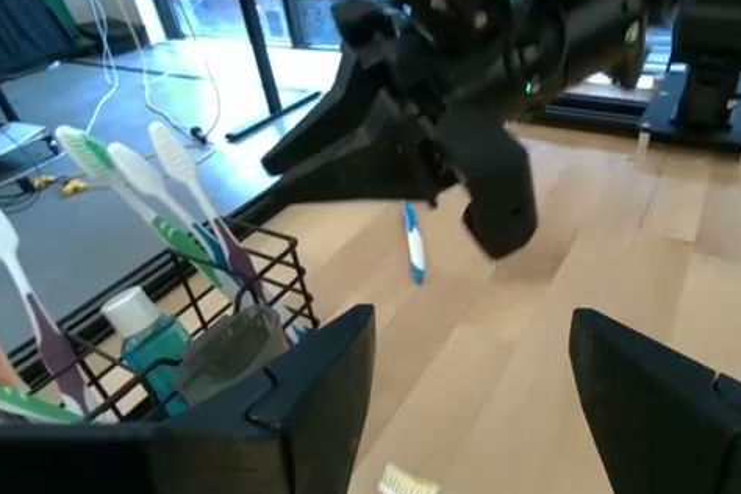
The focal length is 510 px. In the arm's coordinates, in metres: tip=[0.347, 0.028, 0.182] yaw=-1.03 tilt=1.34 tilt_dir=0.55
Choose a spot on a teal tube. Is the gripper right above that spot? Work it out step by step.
Teal tube: at (157, 346)
Going straight down, the gripper lands: below the image
Gap right in the image ≈ -0.163 m
Gap up in the image ≈ 0.119 m
Image right, in the arm's axes = (cos(yaw), sin(yaw)) = (cos(-1.03), sin(-1.03)) = (0.515, -0.857)
Image up, in the arm's axes = (-sin(yaw), cos(yaw)) = (0.857, 0.515)
Move = gap right × image right + gap up × image up = -0.163 × (0.515, -0.857) + 0.119 × (0.857, 0.515) = (0.018, 0.201) m
Goal = tip + move = (0.347, 0.028) + (0.018, 0.201) = (0.365, 0.229) m
Length of the move = √(0.018² + 0.201²) = 0.202 m
Lined up (within 0.02 m)? 0.202 ≥ 0.02, so no
